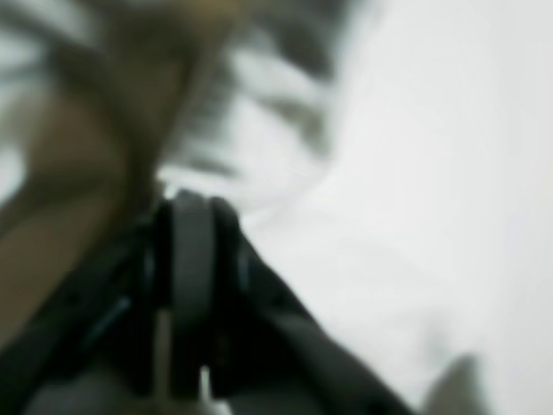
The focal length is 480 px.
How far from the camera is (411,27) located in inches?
10.94

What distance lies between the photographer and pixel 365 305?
27.1 centimetres

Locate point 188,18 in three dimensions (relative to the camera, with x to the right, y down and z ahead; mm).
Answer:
(-32, -67, 177)

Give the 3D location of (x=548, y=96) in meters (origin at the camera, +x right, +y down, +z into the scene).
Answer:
(0.178, -0.073, 0.378)

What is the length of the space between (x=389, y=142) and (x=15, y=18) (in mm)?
194

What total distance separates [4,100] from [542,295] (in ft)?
1.282

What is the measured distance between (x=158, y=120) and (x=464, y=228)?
0.719ft

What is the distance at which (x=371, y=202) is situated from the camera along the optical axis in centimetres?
27.0

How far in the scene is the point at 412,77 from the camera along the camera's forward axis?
0.283 meters

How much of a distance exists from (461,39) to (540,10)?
3.42 inches

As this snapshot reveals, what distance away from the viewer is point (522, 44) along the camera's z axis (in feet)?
1.144

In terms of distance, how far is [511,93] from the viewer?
34.7 cm

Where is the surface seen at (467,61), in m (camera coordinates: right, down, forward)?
(0.105, -0.082, 0.313)

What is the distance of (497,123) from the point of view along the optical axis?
13.35 inches

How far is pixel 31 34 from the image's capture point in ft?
0.476

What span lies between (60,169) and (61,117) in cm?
1.7

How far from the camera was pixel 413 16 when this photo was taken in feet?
0.912

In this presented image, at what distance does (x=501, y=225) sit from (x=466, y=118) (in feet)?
0.263
